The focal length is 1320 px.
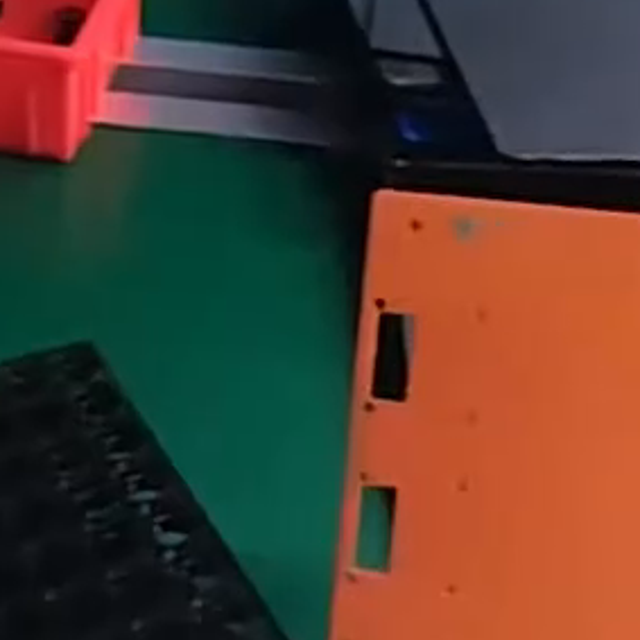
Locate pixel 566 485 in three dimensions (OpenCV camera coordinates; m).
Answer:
(0.084, 0.056, 0.464)

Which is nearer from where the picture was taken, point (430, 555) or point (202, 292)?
point (430, 555)

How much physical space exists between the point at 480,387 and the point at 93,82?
0.441 metres

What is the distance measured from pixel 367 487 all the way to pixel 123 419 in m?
0.130

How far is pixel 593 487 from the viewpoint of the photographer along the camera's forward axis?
0.465m

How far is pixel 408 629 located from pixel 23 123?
45.9 cm

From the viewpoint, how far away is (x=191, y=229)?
34.50 inches

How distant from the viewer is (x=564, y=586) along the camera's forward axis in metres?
0.467

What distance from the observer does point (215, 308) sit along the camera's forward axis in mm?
881

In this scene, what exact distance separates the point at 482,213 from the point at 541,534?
0.112 meters

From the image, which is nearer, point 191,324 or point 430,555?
point 430,555

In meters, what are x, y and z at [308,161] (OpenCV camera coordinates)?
(-0.008, -0.104, 0.865)

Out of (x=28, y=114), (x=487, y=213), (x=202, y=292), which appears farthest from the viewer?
(x=202, y=292)

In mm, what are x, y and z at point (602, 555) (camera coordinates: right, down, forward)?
(96, 80, 467)

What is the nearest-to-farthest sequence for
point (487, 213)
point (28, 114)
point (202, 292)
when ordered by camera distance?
point (487, 213) → point (28, 114) → point (202, 292)

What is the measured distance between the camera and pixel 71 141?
0.815 metres

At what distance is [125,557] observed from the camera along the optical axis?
0.484 m

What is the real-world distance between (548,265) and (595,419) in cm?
5.6

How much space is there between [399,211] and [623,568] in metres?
0.145

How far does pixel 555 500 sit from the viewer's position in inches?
18.26

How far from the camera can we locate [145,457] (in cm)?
53.1

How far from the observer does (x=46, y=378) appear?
58.2 cm

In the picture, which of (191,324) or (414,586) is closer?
(414,586)
